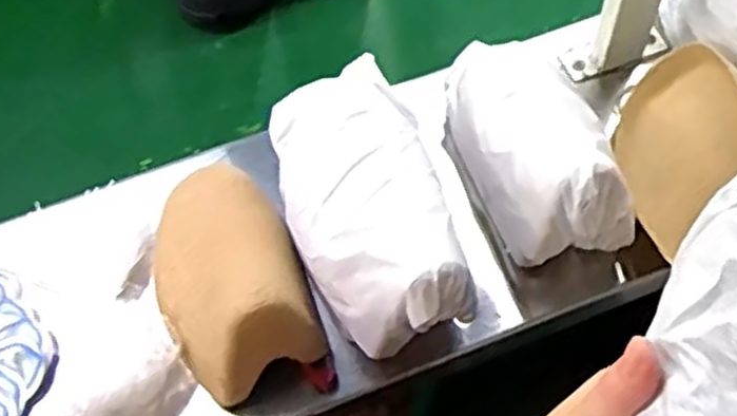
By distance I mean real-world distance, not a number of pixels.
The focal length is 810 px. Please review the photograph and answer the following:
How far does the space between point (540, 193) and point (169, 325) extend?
0.268 m

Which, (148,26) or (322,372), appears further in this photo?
(148,26)

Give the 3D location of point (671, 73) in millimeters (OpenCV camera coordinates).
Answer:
(237, -105, 627)

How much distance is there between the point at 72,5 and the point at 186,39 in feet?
0.425

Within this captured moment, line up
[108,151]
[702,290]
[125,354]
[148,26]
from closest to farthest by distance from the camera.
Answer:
1. [702,290]
2. [125,354]
3. [108,151]
4. [148,26]

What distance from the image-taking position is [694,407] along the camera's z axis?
313mm

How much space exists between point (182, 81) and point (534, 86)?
326mm

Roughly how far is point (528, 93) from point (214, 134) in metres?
0.280

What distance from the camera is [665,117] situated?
631mm

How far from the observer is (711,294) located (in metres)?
0.326

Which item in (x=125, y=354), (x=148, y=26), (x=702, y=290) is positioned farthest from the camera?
(x=148, y=26)

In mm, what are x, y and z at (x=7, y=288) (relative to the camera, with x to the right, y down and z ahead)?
(-267, 59, 617)

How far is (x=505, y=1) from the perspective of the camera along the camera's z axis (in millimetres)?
761

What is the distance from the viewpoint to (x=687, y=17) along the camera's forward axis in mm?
649

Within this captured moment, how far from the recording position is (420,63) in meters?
0.740

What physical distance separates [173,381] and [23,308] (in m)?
0.130

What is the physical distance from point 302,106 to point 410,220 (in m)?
0.130

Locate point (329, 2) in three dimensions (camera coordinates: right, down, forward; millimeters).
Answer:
(-37, -195, 766)

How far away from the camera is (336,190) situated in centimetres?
52.5

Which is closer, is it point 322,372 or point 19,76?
point 322,372

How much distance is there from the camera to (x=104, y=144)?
27.51 inches

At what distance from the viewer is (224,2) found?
2.423 feet
